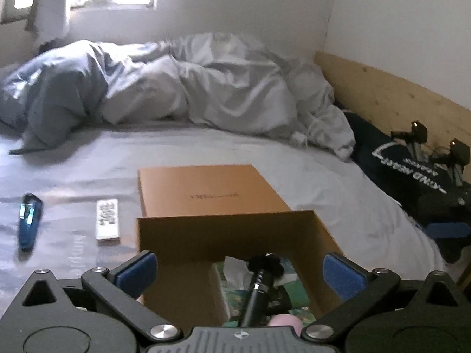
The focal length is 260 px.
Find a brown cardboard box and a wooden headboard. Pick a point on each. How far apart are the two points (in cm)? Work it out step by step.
Brown cardboard box: at (209, 189), depth ≈ 53.9 cm
Wooden headboard: at (380, 97), depth ≈ 111.9 cm
Difference across the image ≈ 88.7 cm
Depth difference = 111.9 − 53.9 = 58.0 cm
Total distance = √(difference across the image² + depth difference²) = √(88.7² + 58.0²) = 106.0 cm
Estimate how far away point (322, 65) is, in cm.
145.2
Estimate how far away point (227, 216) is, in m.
0.366
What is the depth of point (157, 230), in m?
0.336
